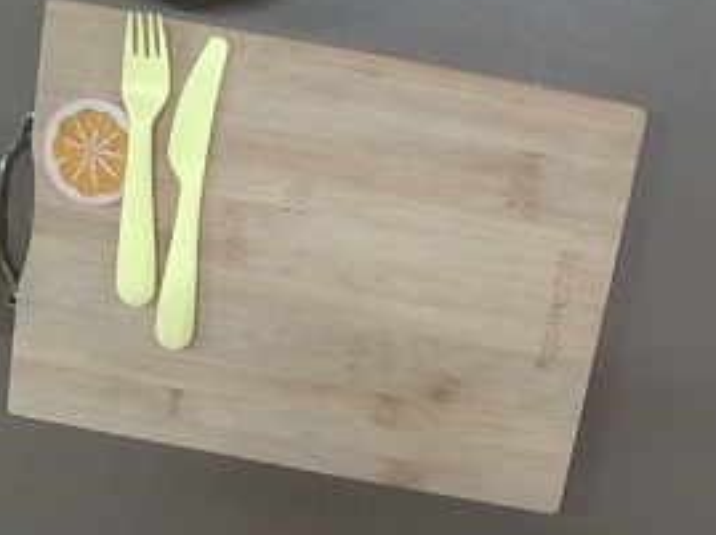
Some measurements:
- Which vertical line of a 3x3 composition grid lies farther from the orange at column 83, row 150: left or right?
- right
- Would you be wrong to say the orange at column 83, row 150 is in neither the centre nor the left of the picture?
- yes
